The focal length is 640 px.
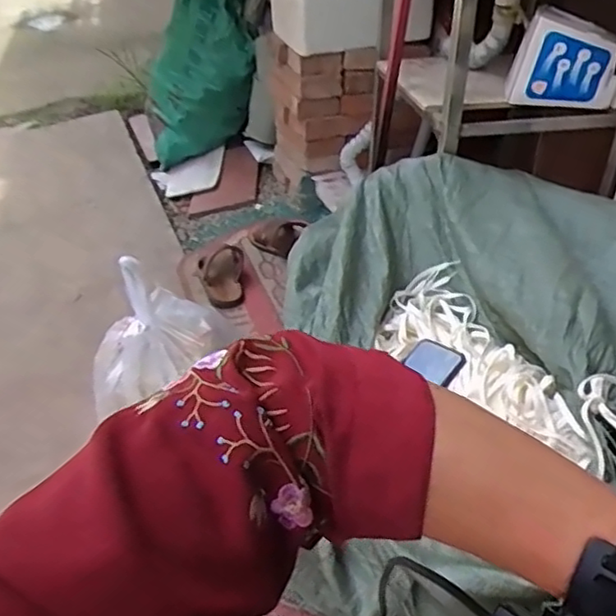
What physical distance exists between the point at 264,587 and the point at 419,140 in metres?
1.432

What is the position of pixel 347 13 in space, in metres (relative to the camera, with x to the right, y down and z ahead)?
(0.087, -0.645, 1.404)

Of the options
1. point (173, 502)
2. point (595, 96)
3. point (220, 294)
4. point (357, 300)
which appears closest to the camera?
point (173, 502)

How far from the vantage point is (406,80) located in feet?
3.796

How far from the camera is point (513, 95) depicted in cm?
106.5

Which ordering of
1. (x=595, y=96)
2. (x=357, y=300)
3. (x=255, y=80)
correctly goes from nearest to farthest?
(x=357, y=300), (x=595, y=96), (x=255, y=80)

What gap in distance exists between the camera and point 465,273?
3.100 ft

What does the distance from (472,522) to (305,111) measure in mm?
1349

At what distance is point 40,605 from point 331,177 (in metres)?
1.451

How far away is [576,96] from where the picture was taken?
1036 mm

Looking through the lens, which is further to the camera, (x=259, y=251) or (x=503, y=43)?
(x=259, y=251)

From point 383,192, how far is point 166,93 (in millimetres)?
1063

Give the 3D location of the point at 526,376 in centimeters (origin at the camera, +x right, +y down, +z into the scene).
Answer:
(24.8, 7.8, 72.8)

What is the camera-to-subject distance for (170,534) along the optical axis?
8.51 inches

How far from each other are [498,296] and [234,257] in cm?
74.2

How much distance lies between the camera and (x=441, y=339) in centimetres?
85.7

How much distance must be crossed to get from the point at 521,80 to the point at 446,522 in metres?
0.966

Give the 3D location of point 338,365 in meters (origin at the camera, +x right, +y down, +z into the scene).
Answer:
(0.013, 0.025, 0.272)

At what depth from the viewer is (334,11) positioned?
1375 millimetres

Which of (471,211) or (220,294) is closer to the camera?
(471,211)

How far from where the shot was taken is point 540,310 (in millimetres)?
783

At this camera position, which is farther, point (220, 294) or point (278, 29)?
point (278, 29)

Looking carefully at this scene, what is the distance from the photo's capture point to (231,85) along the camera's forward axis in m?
1.746
